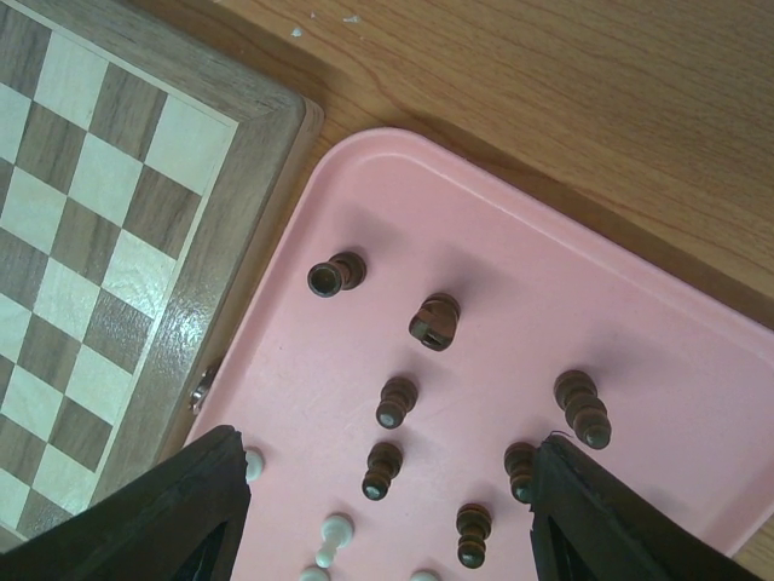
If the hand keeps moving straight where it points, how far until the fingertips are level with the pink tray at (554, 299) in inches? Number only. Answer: 4.0
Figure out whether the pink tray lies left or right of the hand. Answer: right
